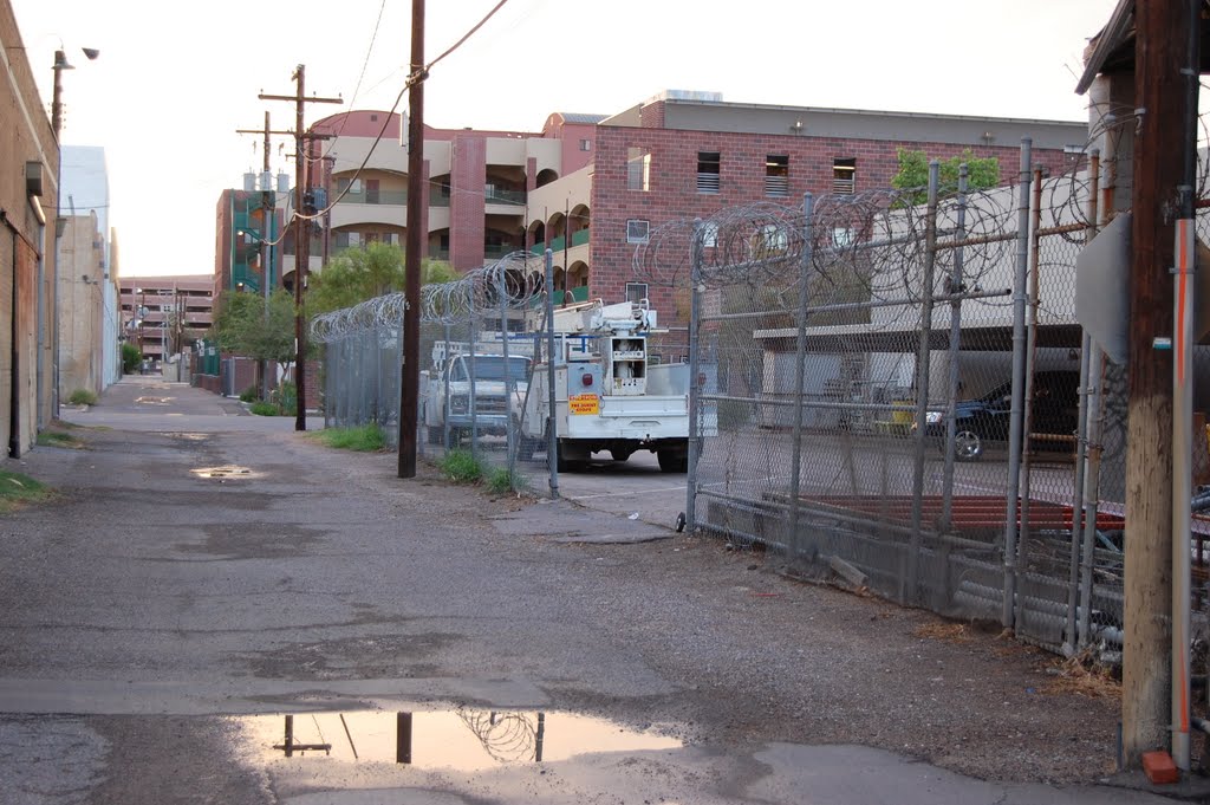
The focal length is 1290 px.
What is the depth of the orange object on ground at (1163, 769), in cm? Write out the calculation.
Edges: (1142, 767), (1178, 768)
Actual size: about 14.8 cm
Apparent size = sqrt((1178 - 1142)^2 + (768 - 767)^2) = 36 px
Depth = focal length * actual size / apparent size = 1290 * 14.8 / 36 = 530.3 cm
